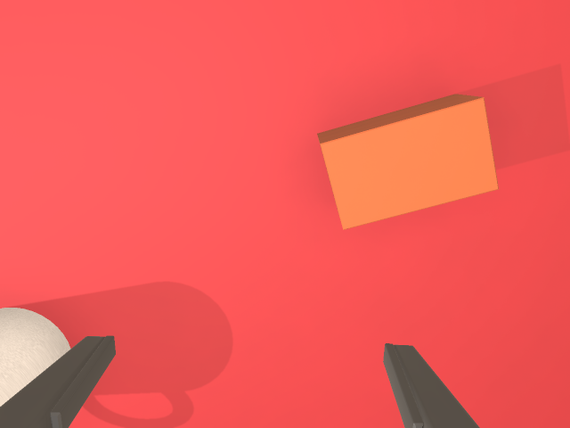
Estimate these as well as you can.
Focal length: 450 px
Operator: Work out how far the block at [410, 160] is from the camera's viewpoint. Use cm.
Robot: 23.7cm.
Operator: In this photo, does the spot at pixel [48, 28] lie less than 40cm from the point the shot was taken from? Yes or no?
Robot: Yes.
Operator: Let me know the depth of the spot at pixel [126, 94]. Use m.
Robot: 0.276m.
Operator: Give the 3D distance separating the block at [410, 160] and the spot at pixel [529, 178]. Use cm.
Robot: 9.9cm.
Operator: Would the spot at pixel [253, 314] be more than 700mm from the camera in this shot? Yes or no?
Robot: No.
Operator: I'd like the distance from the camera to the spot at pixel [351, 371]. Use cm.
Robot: 32.8cm.
